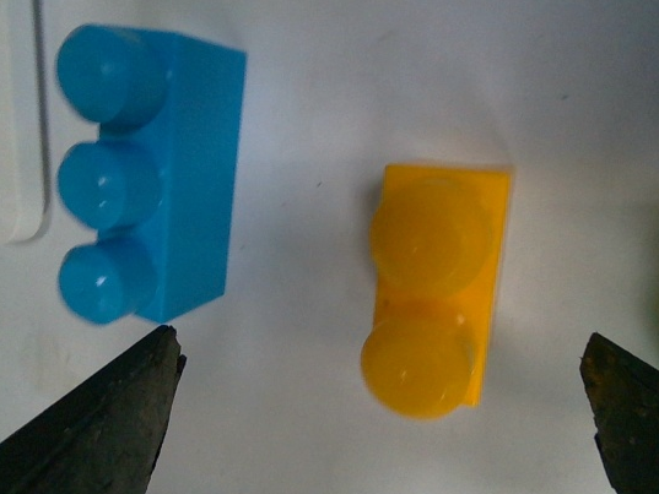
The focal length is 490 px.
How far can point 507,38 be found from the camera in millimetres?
143

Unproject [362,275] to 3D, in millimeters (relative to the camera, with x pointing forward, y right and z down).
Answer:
(176, 12, 10)

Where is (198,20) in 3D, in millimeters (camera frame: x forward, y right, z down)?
(182, -49, -84)

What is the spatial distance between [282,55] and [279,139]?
2.9 cm

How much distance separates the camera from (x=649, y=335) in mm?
141

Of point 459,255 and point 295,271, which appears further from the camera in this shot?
point 295,271

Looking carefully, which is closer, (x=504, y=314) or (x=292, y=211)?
(x=504, y=314)

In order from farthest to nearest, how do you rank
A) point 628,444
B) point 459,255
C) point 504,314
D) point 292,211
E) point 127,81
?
point 292,211
point 504,314
point 127,81
point 459,255
point 628,444

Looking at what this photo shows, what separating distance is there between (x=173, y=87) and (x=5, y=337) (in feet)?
0.692

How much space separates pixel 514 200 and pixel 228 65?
104 mm

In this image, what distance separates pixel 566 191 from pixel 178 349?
0.116 meters

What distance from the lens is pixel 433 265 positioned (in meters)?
0.108

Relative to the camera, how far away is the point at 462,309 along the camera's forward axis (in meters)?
0.124

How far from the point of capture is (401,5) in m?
0.153

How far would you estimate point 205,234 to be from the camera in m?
0.179

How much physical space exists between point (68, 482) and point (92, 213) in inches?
3.80

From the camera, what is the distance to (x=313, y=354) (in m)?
0.191

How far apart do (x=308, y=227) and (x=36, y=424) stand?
12.1cm

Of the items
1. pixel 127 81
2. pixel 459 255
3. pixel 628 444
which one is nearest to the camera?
pixel 628 444

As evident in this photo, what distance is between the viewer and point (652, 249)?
13.7cm

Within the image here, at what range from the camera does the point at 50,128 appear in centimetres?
21.9

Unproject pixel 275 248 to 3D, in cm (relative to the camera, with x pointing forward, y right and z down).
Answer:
(18.8, -2.1, 0.1)

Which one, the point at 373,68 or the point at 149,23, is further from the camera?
the point at 149,23
